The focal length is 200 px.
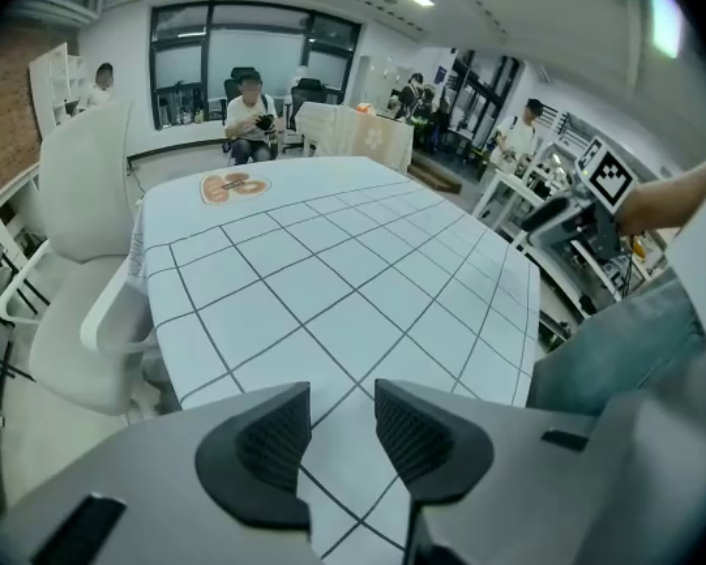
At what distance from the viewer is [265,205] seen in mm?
275

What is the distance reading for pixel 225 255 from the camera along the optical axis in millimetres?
191

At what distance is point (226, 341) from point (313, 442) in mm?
98

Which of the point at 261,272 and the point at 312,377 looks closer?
the point at 312,377

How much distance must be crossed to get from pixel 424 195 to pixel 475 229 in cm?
15.4

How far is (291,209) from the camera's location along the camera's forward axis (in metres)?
0.281

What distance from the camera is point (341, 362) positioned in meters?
0.147

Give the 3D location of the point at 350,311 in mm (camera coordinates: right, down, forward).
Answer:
(-2, 27, 183)

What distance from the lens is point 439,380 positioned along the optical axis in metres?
0.155

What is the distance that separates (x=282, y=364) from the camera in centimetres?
13.4

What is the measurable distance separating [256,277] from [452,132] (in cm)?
602.6

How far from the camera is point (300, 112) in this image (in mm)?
1389

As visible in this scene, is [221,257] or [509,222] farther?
[509,222]

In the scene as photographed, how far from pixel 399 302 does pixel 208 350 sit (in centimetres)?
18.3

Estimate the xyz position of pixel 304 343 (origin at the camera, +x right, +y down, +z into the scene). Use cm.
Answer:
(-3.9, 4.9, 15.0)

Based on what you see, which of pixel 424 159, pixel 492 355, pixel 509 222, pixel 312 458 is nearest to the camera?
pixel 312 458

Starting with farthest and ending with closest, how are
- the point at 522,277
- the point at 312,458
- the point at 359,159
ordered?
the point at 359,159
the point at 522,277
the point at 312,458

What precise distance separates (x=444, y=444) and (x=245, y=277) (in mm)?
197

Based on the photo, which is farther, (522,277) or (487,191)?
(487,191)

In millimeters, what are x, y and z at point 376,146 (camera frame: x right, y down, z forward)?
(200, -1116, 1436)

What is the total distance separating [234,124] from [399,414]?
211.8 centimetres

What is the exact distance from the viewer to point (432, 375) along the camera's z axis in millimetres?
157

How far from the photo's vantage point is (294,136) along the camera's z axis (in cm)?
267.2
